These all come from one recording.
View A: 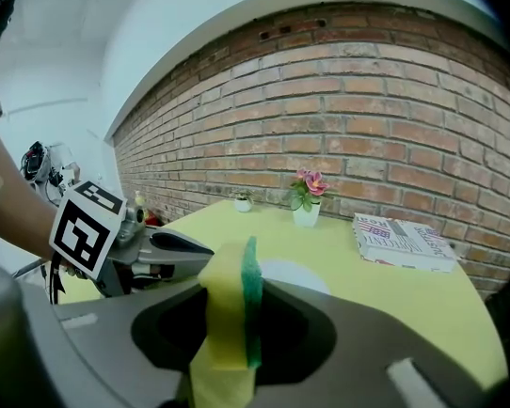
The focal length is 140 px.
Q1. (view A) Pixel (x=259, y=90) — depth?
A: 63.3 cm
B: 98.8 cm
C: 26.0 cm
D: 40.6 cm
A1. D

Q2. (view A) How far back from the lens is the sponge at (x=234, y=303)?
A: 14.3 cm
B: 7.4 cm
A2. B

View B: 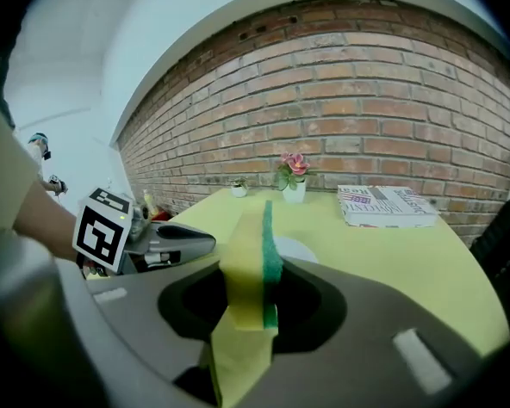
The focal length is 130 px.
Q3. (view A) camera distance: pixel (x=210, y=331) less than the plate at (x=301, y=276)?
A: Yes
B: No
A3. A

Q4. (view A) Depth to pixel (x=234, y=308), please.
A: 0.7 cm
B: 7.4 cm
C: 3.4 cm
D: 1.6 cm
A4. B

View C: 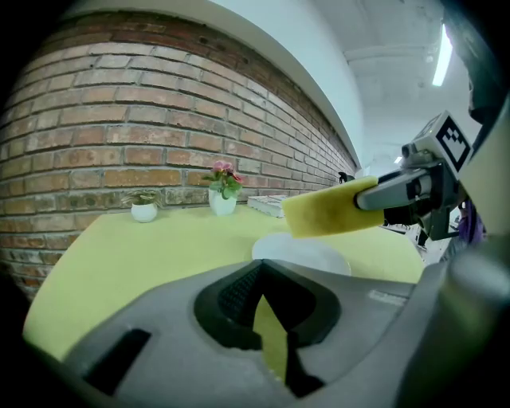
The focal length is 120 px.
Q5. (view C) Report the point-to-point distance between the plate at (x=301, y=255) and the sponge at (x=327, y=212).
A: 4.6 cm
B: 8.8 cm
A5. B

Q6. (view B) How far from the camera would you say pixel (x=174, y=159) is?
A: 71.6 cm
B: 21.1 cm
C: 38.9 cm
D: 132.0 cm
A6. A

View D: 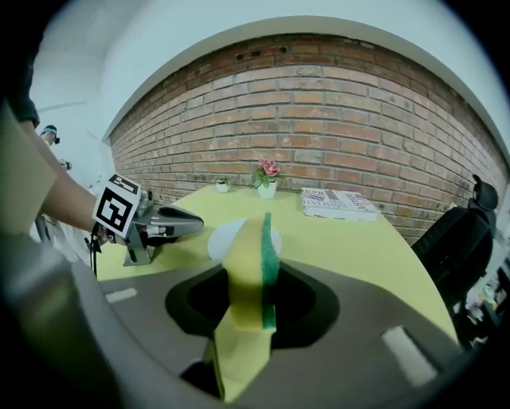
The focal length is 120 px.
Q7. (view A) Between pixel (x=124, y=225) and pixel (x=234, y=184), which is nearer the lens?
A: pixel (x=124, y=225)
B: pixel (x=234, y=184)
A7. A

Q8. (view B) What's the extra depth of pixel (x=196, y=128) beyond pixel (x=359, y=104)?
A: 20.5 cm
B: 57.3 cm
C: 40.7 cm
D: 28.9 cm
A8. D

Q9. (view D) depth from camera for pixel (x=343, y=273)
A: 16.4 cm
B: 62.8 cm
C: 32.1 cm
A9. A

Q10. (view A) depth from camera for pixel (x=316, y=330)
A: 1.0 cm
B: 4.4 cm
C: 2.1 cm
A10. B

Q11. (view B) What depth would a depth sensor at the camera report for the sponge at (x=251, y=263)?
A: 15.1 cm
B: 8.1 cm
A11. B

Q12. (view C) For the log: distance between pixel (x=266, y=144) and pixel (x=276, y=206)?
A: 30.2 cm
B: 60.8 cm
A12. A

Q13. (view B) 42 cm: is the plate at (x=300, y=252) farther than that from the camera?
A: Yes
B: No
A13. B

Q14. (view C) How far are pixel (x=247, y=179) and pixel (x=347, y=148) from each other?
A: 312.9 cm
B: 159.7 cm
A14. B

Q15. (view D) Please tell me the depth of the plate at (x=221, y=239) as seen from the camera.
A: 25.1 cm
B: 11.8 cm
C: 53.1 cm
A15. A

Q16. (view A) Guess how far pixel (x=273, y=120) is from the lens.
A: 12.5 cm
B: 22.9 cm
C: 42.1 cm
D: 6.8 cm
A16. C

